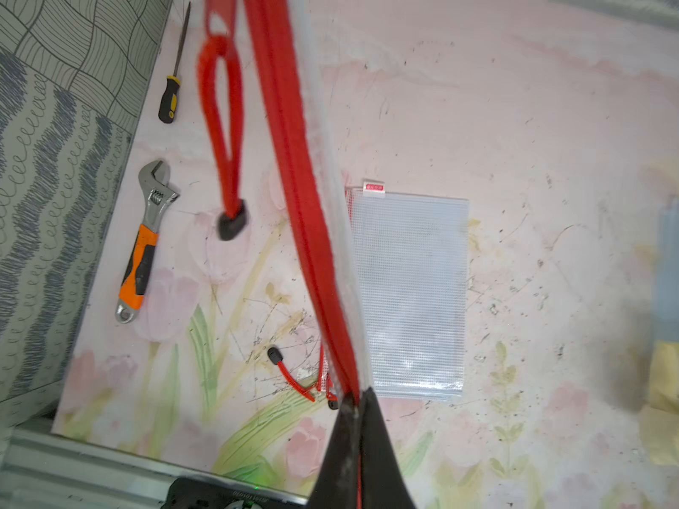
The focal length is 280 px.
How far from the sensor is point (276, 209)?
1.321ft

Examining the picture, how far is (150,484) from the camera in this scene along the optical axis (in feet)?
1.268

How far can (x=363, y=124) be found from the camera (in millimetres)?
404

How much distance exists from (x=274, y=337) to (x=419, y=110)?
36.1 centimetres

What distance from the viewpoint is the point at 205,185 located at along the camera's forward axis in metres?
0.411

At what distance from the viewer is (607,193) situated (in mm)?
376

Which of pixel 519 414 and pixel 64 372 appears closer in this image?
pixel 519 414

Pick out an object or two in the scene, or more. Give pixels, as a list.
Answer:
- red cord (231,223)
- document bag (303,208)

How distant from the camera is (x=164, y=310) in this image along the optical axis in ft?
1.317

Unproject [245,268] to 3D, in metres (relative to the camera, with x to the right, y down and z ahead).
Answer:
(-0.126, 0.017, 0.399)

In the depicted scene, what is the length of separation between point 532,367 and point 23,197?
63.7cm

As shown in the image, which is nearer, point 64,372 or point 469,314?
point 469,314

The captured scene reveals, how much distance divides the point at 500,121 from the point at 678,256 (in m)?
0.305

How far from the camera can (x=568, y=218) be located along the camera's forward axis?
37.6 centimetres

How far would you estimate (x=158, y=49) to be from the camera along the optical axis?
17.06 inches

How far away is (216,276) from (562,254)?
47.7cm

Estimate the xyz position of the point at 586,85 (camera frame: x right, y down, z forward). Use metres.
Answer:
(0.366, -0.235, 0.389)
